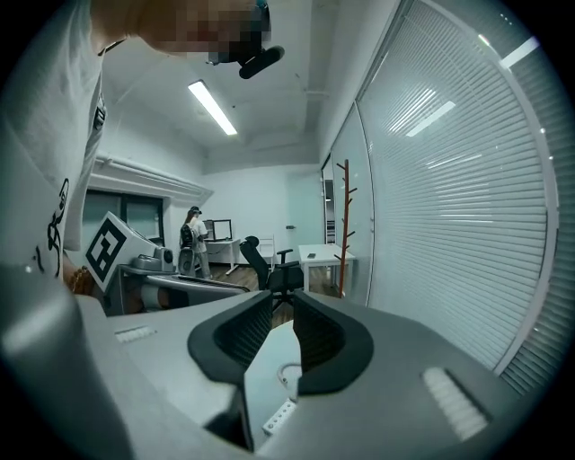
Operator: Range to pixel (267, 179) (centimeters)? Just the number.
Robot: 300
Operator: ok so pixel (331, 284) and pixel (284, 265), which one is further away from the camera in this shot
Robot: pixel (331, 284)
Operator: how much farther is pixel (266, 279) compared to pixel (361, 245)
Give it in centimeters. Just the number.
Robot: 44
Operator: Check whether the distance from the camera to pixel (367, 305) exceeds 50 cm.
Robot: yep
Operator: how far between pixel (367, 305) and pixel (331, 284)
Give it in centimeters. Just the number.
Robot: 105
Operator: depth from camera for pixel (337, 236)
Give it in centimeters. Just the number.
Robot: 201
